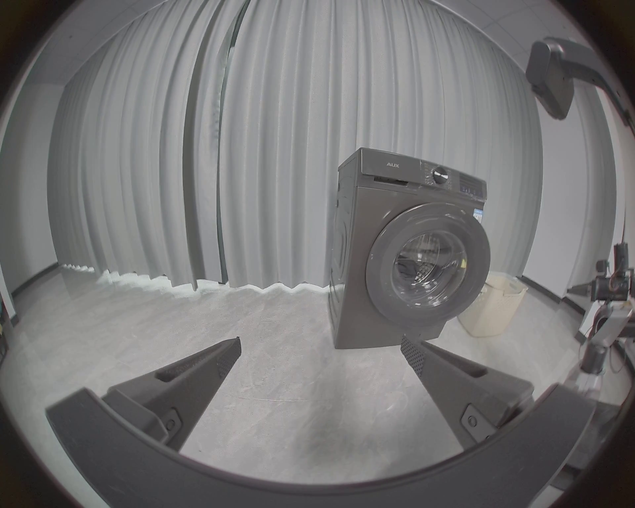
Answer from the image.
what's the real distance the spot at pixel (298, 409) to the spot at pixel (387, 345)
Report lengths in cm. Estimated: 51.1 cm.
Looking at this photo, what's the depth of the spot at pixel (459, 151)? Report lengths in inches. Roughly 37.4 in from the viewpoint.
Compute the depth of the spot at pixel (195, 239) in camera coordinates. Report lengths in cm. The spot at pixel (195, 239) sits about 103.3 cm away.
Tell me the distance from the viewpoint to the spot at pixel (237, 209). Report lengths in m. 1.048 m or so.
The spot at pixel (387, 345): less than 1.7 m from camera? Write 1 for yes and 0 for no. 1
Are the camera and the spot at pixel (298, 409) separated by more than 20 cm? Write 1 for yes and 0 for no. 1
